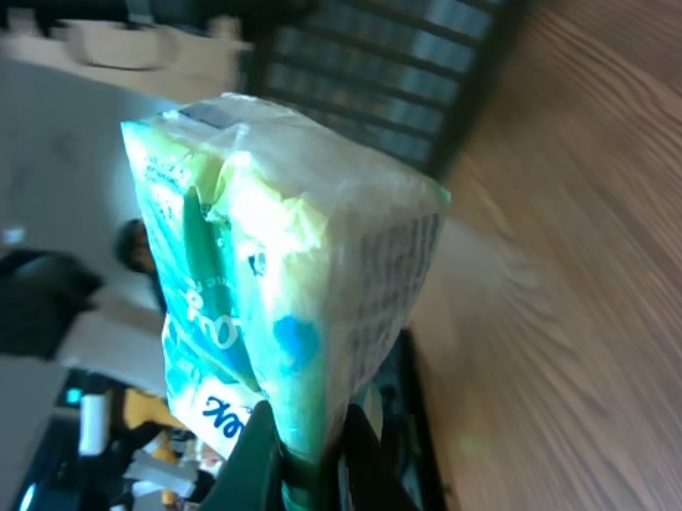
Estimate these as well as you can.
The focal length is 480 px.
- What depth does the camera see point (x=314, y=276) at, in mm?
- 75 millimeters
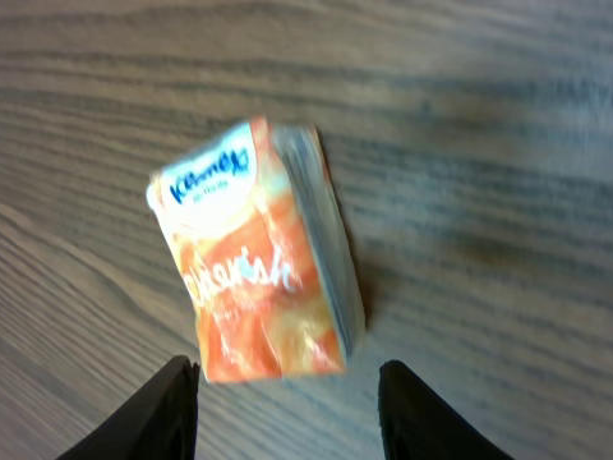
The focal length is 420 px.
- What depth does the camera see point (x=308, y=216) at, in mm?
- 119 millimeters
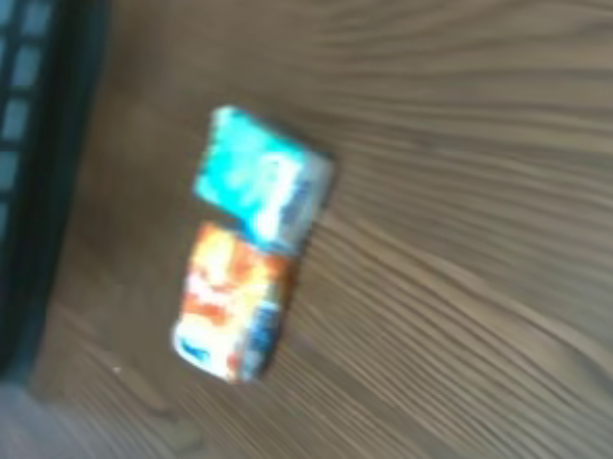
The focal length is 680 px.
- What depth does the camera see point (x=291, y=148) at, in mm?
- 340 millimeters
